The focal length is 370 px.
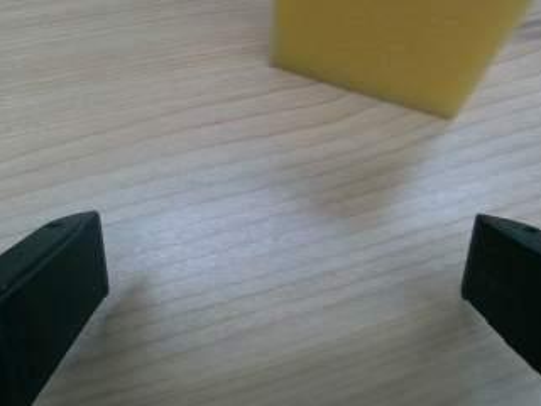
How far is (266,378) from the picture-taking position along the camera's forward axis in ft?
0.302

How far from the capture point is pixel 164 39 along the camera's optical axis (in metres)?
0.146

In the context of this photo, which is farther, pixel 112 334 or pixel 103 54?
pixel 103 54

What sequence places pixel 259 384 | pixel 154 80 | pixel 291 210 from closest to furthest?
pixel 259 384 < pixel 291 210 < pixel 154 80

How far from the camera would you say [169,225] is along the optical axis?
110mm

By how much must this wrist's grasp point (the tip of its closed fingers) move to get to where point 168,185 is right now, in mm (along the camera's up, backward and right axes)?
(13, -2, -36)

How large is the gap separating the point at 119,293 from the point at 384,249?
3.02 inches

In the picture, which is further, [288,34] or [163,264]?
[288,34]

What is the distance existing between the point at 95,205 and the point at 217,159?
4.1 cm

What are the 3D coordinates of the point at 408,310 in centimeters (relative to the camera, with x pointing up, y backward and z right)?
(-2.9, -10.1, 3.7)

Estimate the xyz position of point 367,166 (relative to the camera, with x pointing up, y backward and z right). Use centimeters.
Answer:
(1.2, -12.2, 3.1)

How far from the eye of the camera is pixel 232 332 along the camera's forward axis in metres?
0.097

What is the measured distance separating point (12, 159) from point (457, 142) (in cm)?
15.0

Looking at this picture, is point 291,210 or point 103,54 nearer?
point 291,210

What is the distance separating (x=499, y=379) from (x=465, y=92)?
0.084 metres

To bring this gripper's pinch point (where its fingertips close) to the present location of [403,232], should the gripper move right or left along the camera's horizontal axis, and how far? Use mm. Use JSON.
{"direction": "right", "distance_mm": 37}

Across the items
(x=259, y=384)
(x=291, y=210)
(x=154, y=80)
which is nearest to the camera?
(x=259, y=384)

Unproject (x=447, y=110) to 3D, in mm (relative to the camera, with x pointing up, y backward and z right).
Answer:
(31, -128, 60)

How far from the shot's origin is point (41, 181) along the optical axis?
0.114 meters

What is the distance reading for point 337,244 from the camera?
109 mm

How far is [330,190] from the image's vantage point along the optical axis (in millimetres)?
117

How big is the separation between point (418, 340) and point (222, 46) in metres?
0.124

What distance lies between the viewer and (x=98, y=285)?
82 millimetres

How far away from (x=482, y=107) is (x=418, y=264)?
0.223ft

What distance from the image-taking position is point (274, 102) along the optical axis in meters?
0.133

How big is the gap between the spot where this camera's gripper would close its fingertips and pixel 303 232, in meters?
0.008

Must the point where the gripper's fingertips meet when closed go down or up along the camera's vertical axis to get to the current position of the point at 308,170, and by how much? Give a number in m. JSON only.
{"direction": "up", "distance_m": 0.018}
